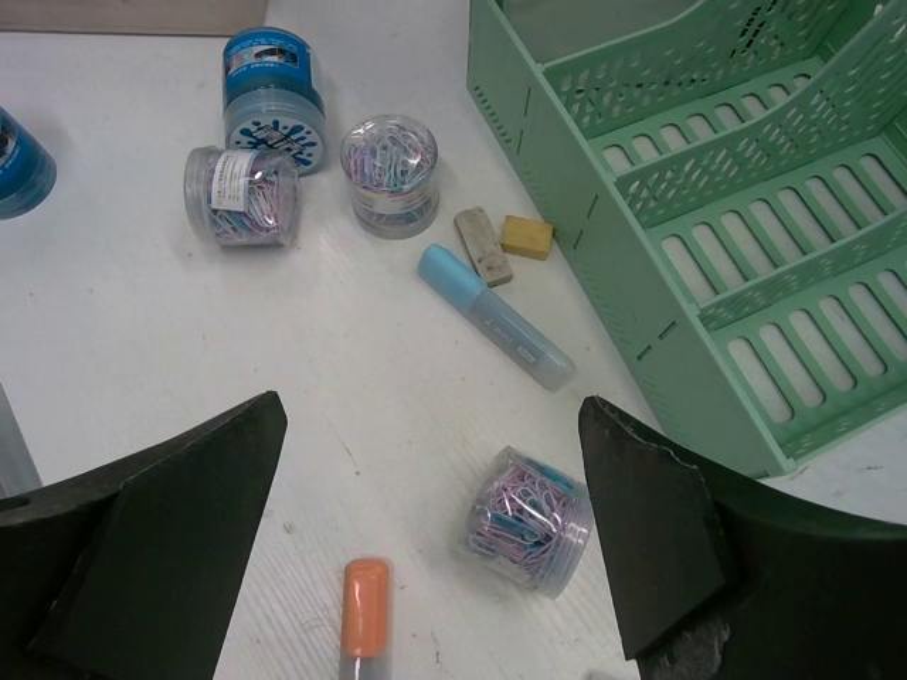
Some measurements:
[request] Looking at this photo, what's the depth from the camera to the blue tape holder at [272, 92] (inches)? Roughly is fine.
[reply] Around 13 inches.
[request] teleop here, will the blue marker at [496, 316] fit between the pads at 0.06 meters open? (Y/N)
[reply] Y.
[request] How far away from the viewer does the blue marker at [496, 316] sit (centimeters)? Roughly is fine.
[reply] Around 33 centimeters.
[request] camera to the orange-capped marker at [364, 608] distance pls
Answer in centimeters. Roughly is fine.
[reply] Around 28 centimeters.
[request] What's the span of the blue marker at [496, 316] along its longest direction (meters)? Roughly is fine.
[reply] Around 0.12 meters.
